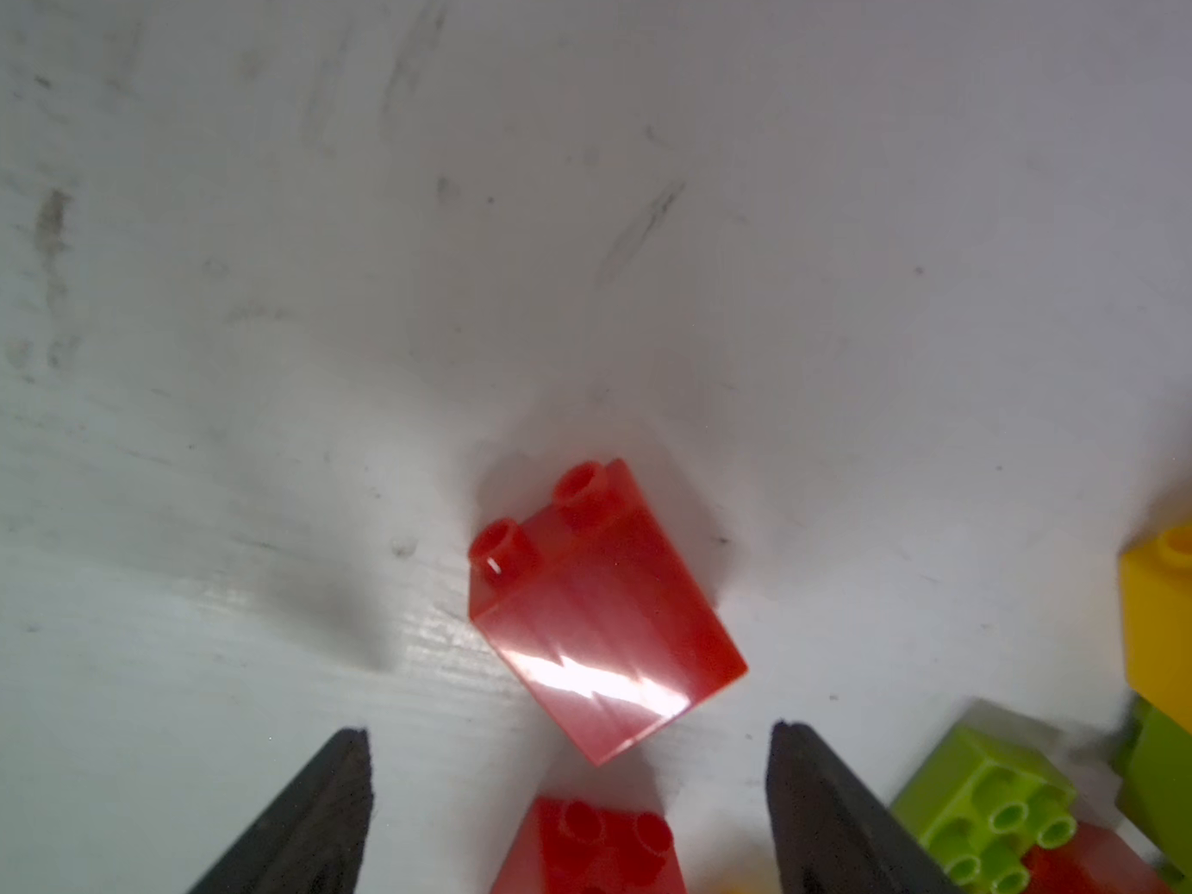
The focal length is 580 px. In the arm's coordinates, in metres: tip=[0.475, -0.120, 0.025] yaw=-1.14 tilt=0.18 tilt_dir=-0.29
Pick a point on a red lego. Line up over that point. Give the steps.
Red lego: at (594, 615)
Going straight down, the gripper lands at: (566, 740)
Offset right in the image ≈ 0.004 m
Offset up in the image ≈ 0.023 m
Image right, in the arm's axes = (cos(yaw), sin(yaw)) = (cos(-1.14), sin(-1.14)) = (0.418, -0.909)
Image up, in the arm's axes = (-sin(yaw), cos(yaw)) = (0.909, 0.418)
Move = offset right × image right + offset up × image up = 0.004 × (0.418, -0.909) + 0.023 × (0.909, 0.418) = (0.023, 0.006) m
Target = tip + move = (0.475, -0.120) + (0.023, 0.006) = (0.498, -0.114) m
Length of the move = √(0.023² + 0.006²) = 0.024 m
Lined up already (within 0.02 m)? 0.024 ≥ 0.02, so no
